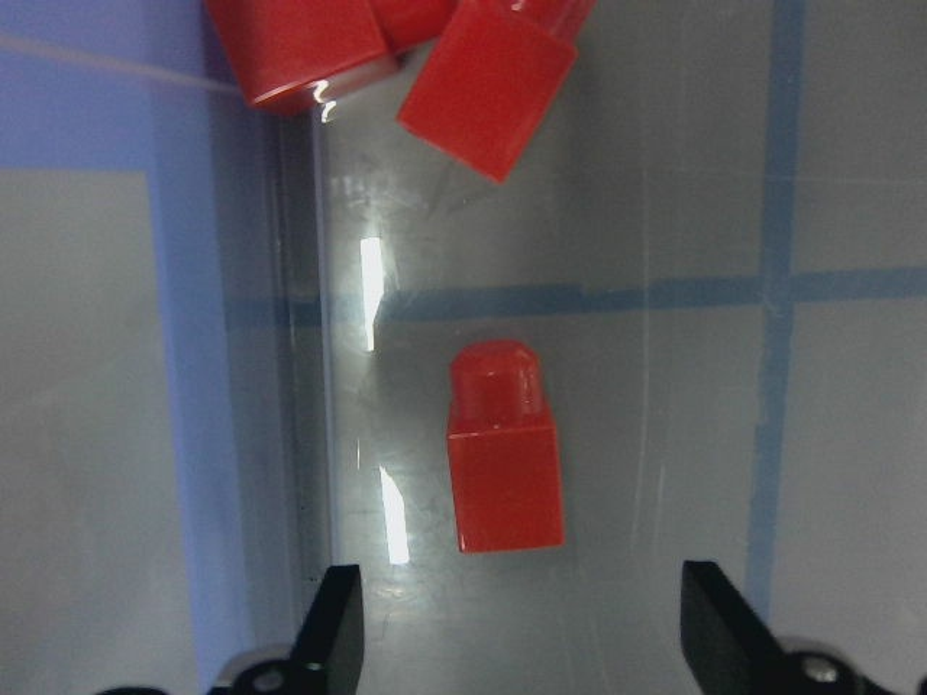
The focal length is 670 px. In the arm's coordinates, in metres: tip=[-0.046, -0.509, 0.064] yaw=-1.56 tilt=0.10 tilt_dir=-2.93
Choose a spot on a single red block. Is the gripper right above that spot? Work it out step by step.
Single red block: at (506, 451)
Spot straight below the gripper: (508, 524)
Gap right in the picture ≈ -0.001 m
Gap up in the picture ≈ 0.023 m
Picture right, in the arm's axes = (cos(yaw), sin(yaw)) = (cos(-1.56), sin(-1.56)) = (0.011, -1.000)
Picture up, in the arm's axes = (-sin(yaw), cos(yaw)) = (1.000, 0.011)
Move = gap right × picture right + gap up × picture up = -0.001 × (0.011, -1.000) + 0.023 × (1.000, 0.011) = (0.023, 0.001) m
Goal = tip + move = (-0.046, -0.509) + (0.023, 0.001) = (-0.023, -0.508) m
Distance to move = √(0.023² + 0.001²) = 0.023 m
Lined up (within 0.02 m)? 0.023 ≥ 0.02, so no
